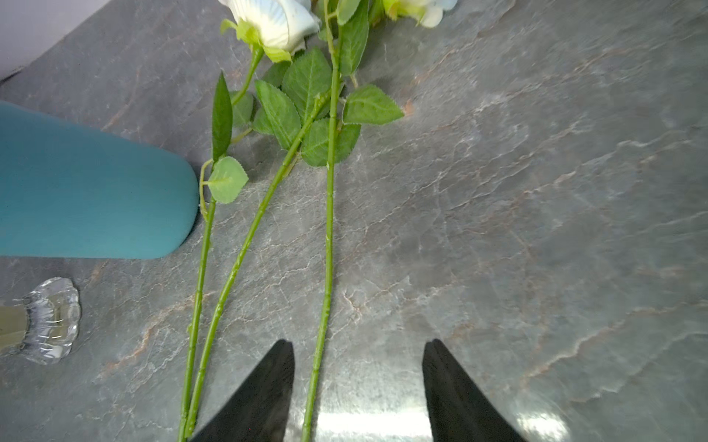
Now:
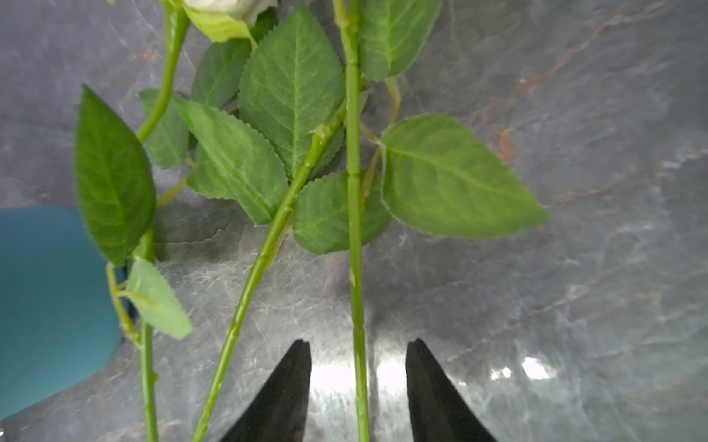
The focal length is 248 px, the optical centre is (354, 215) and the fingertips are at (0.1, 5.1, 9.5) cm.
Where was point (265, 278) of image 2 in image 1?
[282, 187]
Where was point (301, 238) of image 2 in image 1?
[305, 156]
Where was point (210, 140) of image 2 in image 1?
[266, 100]
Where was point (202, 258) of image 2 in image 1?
[247, 180]
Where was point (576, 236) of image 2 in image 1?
[441, 146]
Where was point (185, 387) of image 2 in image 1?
[222, 266]
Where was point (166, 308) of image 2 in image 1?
[232, 181]
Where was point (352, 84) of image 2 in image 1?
[333, 76]
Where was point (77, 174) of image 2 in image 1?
[209, 107]
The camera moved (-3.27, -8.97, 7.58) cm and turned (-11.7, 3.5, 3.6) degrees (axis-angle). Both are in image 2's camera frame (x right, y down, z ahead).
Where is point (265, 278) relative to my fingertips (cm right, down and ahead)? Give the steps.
Match in image 1: (282, 187)
Lens distortion: small
With the camera's turn undone = (282, 187) rotated by (11.7, -3.5, -3.6) degrees = (258, 138)
Disparity in y = 138 - 278 = -140 px
Pixels from centre = 138 - 215 = -77 px
Depth = (focal length * move down - pixels from centre * move ahead) / disparity = (248 * (-8.97) - (-77) * 7.58) / (-140) = (-2224.56 - (-583.66)) / (-140) = -1640.9 / (-140) = 11.7 cm
Right of the camera: about -4.2 cm
Down from the camera: about 2.8 cm
From the fingertips = (right, down, depth) - fingertips = (-4.2, 2.8, 11.7) - (0.1, 5.1, 9.5) = (-4.3, -2.3, 2.2) cm
Between the fingers? no
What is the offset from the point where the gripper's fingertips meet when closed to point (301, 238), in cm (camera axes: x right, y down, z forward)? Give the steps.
Match in image 1: (305, 156)
Lens distortion: small
With the camera's turn undone = (305, 156) rotated by (11.7, -3.5, -3.6) degrees = (279, 102)
Disparity in y = 102 - 238 = -136 px
Pixels from centre = 102 - 215 = -113 px
Depth = (focal length * move down - pixels from centre * move ahead) / disparity = (248 * (-8.97) - (-113) * 7.58) / (-136) = (-2224.56 - (-856.54)) / (-136) = -1368.02 / (-136) = 10.1 cm
Right of the camera = (x - centre x) * depth / focal length = (301 - 354) * 10.1 / 248 = -2.2 cm
Down from the camera = (y - centre y) * depth / focal length = (238 - 215) * 10.1 / 248 = 0.9 cm
From the fingertips = (right, down, depth) - fingertips = (-2.2, 0.9, 10.1) - (0.1, 5.1, 9.5) = (-2.3, -4.2, 0.6) cm
Between the fingers? no
